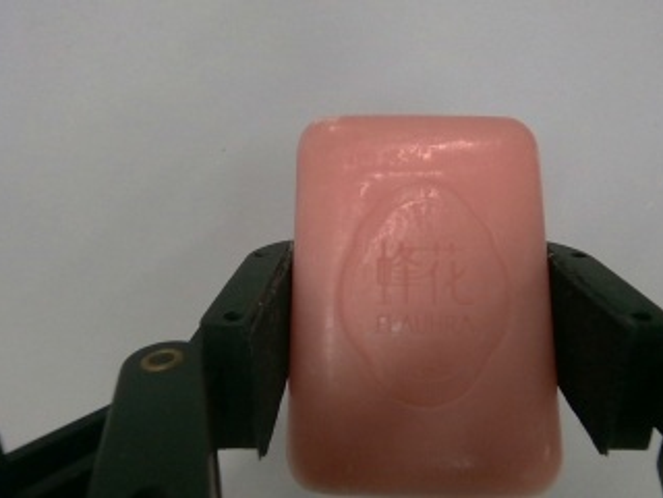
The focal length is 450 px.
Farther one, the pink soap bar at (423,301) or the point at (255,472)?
the point at (255,472)
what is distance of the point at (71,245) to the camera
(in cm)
14.9 cm
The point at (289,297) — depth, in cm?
8.9 cm
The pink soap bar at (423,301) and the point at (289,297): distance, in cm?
2.6 cm
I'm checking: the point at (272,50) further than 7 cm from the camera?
yep
